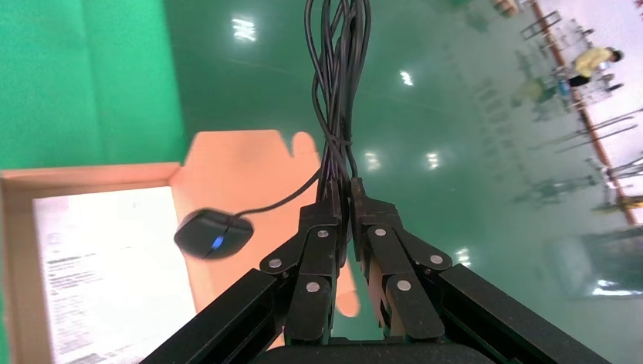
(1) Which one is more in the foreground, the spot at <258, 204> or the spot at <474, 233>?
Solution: The spot at <258, 204>, I think.
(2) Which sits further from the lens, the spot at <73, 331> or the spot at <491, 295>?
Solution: The spot at <73, 331> sits farther back.
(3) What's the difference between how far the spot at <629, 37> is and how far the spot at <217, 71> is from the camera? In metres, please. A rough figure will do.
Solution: Roughly 2.19 meters.
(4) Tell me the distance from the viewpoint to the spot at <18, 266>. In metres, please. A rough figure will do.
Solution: Depth: 0.35 meters.
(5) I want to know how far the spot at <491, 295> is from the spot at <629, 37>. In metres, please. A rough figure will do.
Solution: Around 3.91 meters.
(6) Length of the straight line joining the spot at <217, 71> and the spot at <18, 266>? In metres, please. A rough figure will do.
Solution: Estimated: 0.40 meters.
